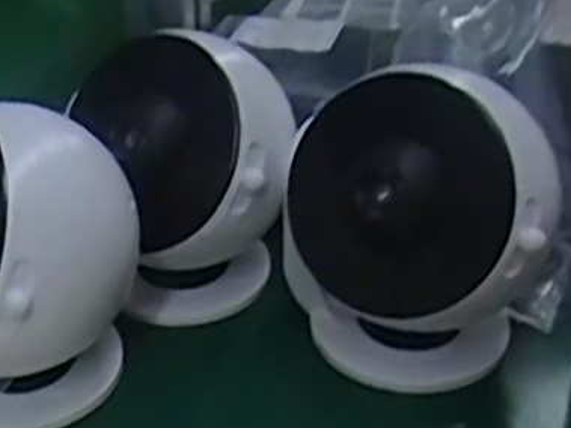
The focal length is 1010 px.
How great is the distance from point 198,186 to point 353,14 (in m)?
0.447

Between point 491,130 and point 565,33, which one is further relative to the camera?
point 565,33

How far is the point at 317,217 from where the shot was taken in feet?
1.365

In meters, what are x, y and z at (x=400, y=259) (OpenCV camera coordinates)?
(0.044, 0.018, 0.401)

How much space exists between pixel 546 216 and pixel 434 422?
94 mm

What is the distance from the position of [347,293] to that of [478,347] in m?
0.075

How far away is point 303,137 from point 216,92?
43mm

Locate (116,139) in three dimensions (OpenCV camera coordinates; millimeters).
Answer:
(-74, -33, 439)

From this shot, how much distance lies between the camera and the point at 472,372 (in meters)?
0.442

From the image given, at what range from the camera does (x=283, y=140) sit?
445mm

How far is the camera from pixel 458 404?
1.389 ft

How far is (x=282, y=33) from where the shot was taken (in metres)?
0.608

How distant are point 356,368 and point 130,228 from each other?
0.114 m

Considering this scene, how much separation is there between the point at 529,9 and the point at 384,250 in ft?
0.720

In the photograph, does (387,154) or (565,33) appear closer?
(387,154)

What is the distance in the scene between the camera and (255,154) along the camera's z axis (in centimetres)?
42.8

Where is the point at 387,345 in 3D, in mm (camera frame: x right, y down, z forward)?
(44, 57, 448)

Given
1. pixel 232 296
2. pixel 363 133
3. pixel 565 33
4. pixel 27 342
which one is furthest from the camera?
pixel 565 33

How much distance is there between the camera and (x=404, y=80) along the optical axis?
0.415 metres

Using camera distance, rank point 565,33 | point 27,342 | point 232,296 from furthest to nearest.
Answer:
point 565,33, point 232,296, point 27,342

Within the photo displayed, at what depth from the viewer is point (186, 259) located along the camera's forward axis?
45.6cm

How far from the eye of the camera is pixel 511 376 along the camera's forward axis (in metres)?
0.441
